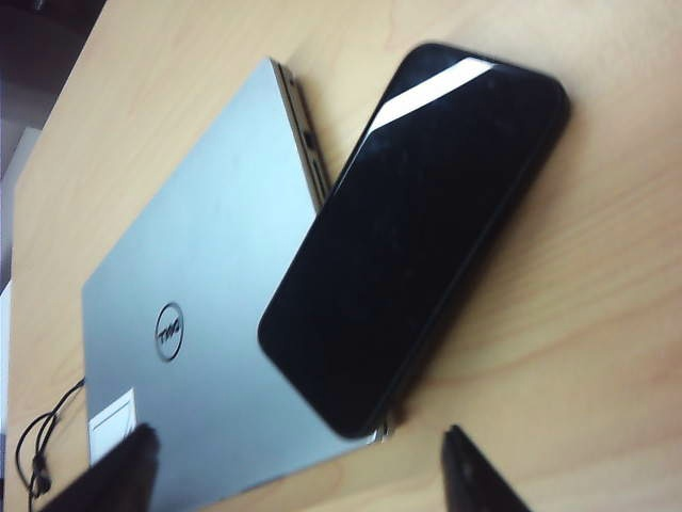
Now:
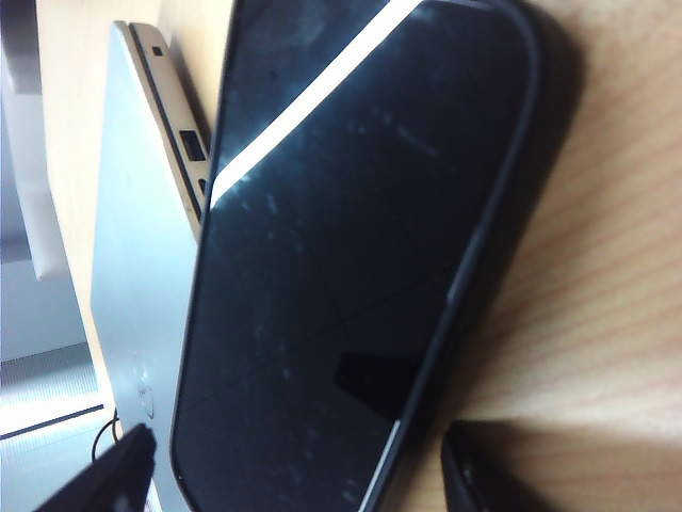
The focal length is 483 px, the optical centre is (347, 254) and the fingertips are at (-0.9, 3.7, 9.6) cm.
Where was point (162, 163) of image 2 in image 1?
[293, 145]
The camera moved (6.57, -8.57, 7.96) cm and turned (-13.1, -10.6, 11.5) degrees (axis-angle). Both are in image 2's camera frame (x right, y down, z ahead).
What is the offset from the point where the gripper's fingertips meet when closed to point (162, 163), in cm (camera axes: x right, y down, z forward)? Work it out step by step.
Match in image 1: (293, 145)
Lens distortion: small
With the camera's turn undone = (293, 145) rotated by (13.1, 10.6, -11.5) degrees = (348, 27)
Disparity in x = 348 - 162 = 186 px
Pixels from centre = 348 - 347 = 1 px
Depth = (focal length * move right - pixels from centre * move ahead) / disparity = (483 * 6.57 - 1 * 7.96) / 186 = (3173.31 - 7.96) / 186 = 3165.35 / 186 = 17.0 cm
Right of the camera = (x - centre x) * depth / focal length = (162 - 347) * 17.0 / 483 = -6.5 cm
Down from the camera = (y - centre y) * depth / focal length = (163 - 254) * 17.0 / 483 = -3.2 cm
From the fingertips = (right, down, depth) - fingertips = (-6.5, -3.2, 17.0) - (-0.9, 3.7, 9.6) = (-5.6, -6.9, 7.4) cm
Between the fingers? no
